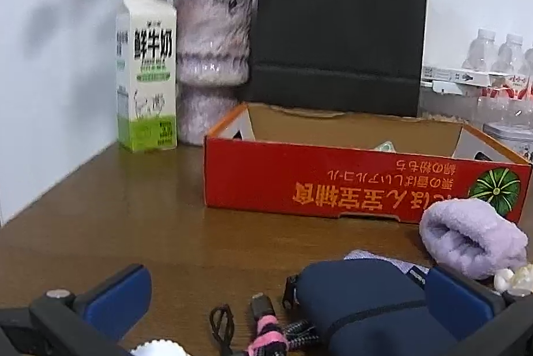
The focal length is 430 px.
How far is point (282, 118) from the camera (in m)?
0.606
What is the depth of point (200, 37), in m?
0.589
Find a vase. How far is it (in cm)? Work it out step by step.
Position in the image: (211, 32)
Edges: (176, 65), (247, 65)
Span in pixels = 247 - 176 = 71 px
True span ~ 10.5 cm
Depth = focal length * true span / span in pixels = 430 * 10.5 / 71 = 63.6 cm
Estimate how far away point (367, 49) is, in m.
0.610
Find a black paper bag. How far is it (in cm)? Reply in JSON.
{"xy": [340, 22], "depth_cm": 60.3}
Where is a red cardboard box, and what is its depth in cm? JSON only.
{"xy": [279, 160], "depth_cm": 39.0}
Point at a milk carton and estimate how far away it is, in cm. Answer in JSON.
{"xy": [147, 19], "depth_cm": 54.9}
